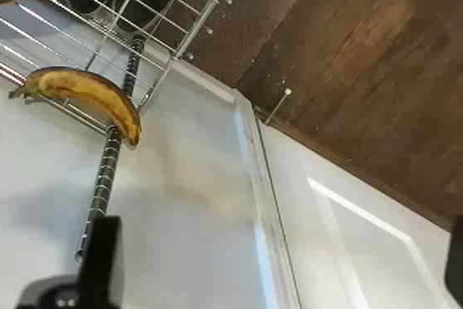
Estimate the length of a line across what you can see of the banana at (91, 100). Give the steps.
Actual span ≈ 15.7 cm
Opposite edges: (28, 76), (139, 119)
Apparent span = √((139 − 28)² + (119 − 76)²) = 119 px
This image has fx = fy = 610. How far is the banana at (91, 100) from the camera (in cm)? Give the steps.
Depth = focal length × actual span ÷ apparent span = 610 × 15.7 ÷ 119 = 80.5 cm
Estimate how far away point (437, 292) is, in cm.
123.3
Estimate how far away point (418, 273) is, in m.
1.263
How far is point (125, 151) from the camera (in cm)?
93.8
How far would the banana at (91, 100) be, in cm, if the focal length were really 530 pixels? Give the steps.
Depth = focal length × actual span ÷ apparent span = 530 × 15.7 ÷ 119 = 69.9 cm
